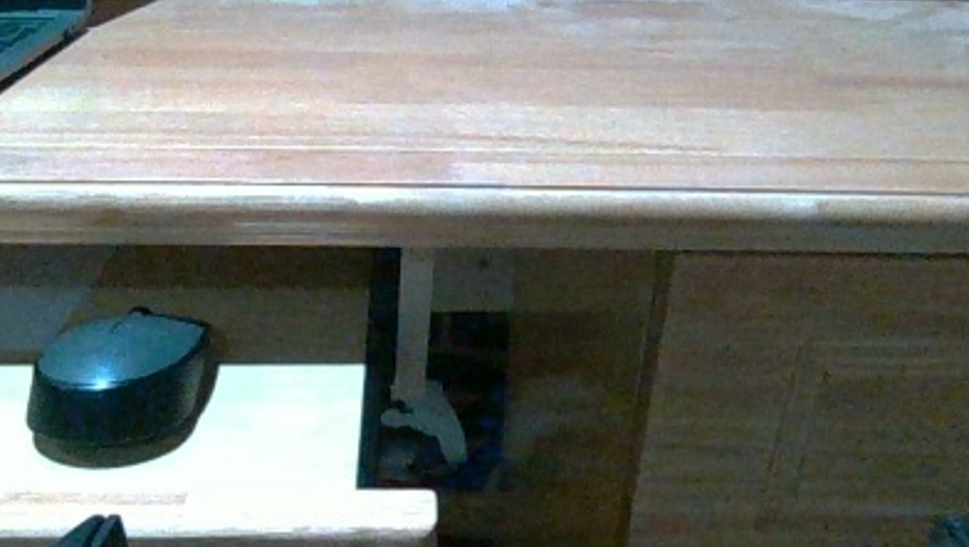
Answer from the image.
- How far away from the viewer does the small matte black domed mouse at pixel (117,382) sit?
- The small matte black domed mouse at pixel (117,382) sits about 34.6 cm away.
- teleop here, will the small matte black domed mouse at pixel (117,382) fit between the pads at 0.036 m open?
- no
